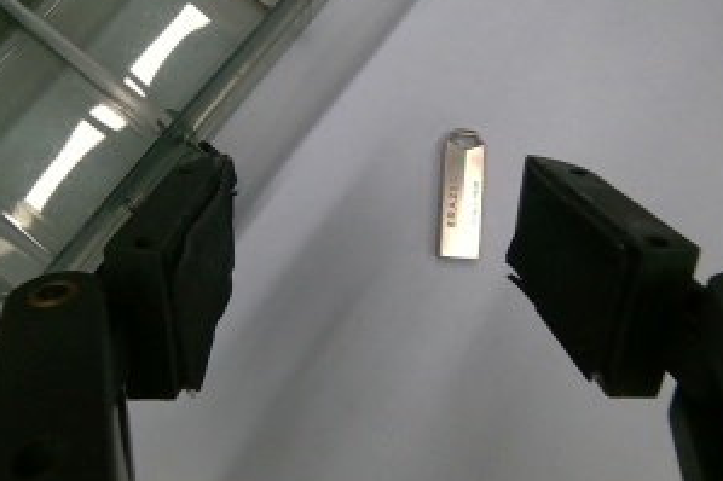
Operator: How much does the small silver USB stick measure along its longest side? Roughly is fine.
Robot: 39 millimetres
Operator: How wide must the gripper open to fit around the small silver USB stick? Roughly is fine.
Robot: 13 millimetres
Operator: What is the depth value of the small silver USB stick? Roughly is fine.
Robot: 157 millimetres
